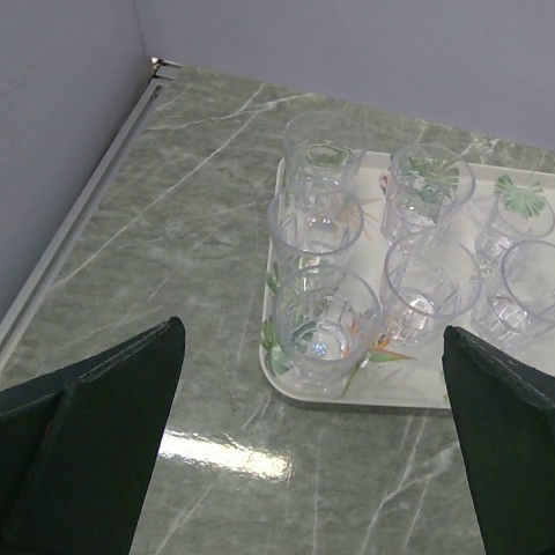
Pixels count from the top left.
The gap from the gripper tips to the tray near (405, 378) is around 29.4 centimeters.
